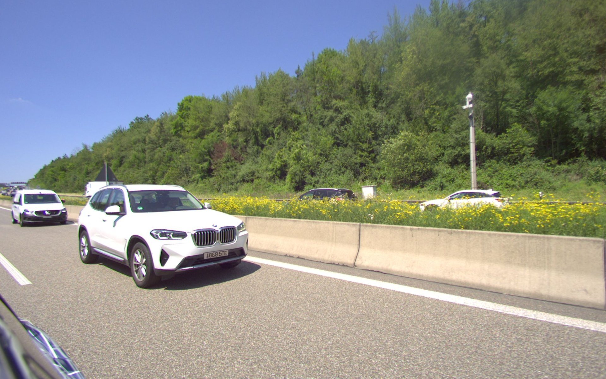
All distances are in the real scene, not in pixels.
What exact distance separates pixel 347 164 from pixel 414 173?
10.4m

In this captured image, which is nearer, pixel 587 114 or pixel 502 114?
pixel 587 114

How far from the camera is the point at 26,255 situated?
26.1 feet

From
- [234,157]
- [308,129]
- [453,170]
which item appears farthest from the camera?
[234,157]

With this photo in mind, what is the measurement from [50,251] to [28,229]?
844cm

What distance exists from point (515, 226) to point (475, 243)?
660 millimetres

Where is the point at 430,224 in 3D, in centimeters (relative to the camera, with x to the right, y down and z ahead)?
(237, 63, 565)

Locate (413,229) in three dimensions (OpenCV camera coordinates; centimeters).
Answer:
(201, 70, 549)

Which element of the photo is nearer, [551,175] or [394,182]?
[551,175]

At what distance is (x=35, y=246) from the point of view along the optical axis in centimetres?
943

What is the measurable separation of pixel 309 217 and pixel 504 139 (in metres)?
29.1

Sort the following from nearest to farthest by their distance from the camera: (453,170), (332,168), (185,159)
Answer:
(453,170)
(332,168)
(185,159)

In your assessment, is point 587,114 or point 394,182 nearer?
point 587,114

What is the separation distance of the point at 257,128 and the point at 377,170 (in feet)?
122

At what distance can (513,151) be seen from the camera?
2867cm

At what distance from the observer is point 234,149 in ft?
201

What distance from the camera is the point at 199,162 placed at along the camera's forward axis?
211 ft

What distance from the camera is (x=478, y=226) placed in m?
5.13

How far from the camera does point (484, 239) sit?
188 inches

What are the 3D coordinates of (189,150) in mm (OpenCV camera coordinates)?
(-24472, -8308, 70844)

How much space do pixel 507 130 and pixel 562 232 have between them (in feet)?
96.1

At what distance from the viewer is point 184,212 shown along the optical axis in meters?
6.79

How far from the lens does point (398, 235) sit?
18.4 feet
